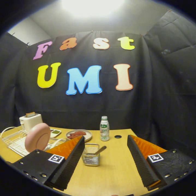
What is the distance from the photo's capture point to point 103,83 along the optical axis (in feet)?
2.637

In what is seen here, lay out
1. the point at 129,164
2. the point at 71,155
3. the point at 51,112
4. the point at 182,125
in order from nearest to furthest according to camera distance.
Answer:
the point at 71,155
the point at 129,164
the point at 182,125
the point at 51,112

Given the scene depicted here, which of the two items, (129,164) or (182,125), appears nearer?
(129,164)

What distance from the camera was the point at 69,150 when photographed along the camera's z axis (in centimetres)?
8.9

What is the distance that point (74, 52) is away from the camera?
84.4 cm

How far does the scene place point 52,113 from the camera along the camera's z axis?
82.0 cm

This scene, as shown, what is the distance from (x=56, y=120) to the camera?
0.815 m

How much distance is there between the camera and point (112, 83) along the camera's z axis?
0.798m

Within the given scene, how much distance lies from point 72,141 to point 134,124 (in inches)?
31.07

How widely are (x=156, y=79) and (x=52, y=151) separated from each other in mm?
925

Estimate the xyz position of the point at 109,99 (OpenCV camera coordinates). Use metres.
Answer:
(0.103, 0.021, 0.794)

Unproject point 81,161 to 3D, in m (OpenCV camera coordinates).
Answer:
(-0.083, 0.321, 0.293)

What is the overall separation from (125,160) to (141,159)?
32.7 cm

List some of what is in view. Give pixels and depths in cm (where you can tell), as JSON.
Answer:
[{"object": "toaster", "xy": [30, 121]}, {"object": "rack", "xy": [15, 140]}, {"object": "basket", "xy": [91, 157]}, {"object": "dish", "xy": [79, 134]}, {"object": "plate", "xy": [38, 137]}, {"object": "bottle", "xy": [104, 129], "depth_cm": 52.5}]

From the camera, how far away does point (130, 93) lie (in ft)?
2.570

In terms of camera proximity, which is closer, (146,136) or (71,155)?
(71,155)

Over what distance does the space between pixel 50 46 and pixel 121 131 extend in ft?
4.616

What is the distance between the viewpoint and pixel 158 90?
0.686 m
